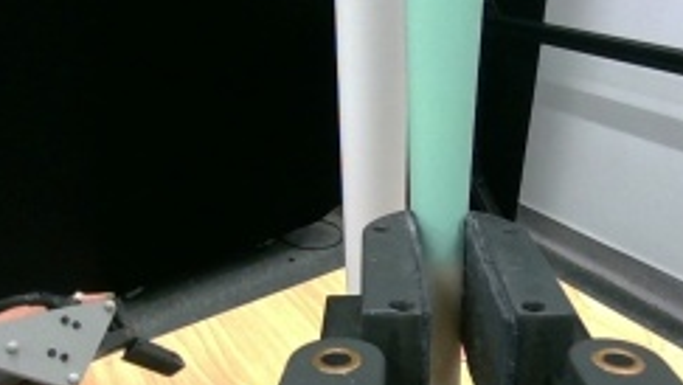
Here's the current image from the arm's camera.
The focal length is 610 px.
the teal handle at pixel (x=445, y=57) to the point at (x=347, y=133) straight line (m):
0.08
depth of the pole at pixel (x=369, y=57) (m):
0.15
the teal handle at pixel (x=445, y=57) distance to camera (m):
0.08
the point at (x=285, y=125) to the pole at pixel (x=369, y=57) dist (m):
1.44
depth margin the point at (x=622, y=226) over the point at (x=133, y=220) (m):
0.26
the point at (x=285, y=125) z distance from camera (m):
1.58
